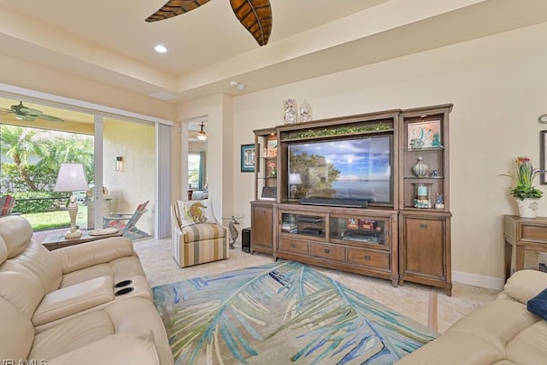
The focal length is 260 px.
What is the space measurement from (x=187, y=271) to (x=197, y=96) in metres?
3.24

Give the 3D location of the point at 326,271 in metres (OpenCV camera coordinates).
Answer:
(0.70, 1.18, 3.38)

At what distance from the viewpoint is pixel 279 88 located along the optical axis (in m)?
4.38

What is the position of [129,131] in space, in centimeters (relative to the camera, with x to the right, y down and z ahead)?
(-283, -100, 501)

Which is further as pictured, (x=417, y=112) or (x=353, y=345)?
(x=417, y=112)

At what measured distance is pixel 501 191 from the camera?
111 inches

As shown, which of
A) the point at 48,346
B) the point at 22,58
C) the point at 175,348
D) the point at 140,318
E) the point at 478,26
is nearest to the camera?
the point at 48,346

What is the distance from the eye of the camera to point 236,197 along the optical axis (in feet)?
16.1

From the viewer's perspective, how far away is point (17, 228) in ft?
5.73

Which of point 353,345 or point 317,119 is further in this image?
point 317,119

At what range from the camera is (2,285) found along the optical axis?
1.22 meters

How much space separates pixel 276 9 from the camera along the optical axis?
110 inches

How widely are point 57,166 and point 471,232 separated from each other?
5855 mm

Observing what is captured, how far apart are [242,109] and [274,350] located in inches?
158

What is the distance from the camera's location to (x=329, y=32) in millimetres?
3079

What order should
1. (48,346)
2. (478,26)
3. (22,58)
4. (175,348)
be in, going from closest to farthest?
(48,346) < (175,348) < (478,26) < (22,58)

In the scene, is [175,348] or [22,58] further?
[22,58]

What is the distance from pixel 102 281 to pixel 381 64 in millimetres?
3874

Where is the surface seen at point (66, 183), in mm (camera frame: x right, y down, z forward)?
(-2293, 15, 2822)

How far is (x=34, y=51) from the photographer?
3.22 meters

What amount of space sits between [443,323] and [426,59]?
2.95 metres

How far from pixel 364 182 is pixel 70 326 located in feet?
10.2

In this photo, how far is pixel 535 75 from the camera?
2672 mm
